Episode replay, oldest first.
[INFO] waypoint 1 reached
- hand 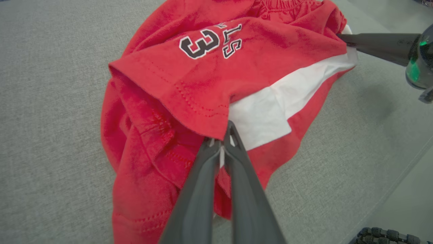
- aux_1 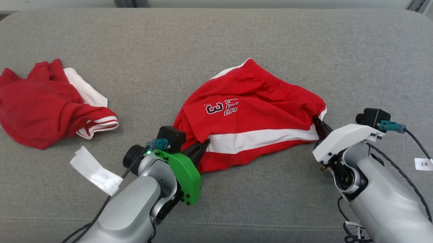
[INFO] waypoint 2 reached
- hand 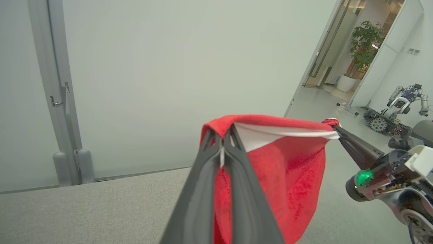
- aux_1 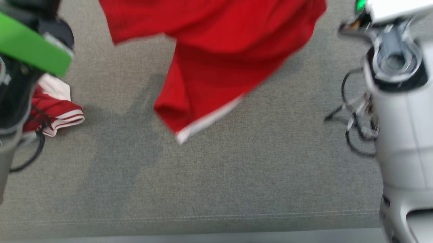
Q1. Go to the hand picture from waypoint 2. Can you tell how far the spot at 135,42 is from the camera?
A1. 0.462 m

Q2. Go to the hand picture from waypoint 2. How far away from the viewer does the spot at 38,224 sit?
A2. 0.261 m

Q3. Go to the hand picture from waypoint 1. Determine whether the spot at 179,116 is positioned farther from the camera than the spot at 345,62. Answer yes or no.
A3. no

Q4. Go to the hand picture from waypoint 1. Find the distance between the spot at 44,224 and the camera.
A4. 0.093 m

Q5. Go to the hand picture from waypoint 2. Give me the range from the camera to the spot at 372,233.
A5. 0.410 m

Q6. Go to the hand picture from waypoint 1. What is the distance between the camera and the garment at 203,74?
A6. 0.109 m

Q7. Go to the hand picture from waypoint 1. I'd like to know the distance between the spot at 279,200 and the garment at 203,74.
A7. 0.114 m

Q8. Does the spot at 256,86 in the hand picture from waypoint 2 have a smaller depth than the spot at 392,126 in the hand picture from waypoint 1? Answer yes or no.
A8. no

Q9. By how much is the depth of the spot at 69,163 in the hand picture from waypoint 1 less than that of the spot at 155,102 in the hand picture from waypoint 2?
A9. 0.473 m

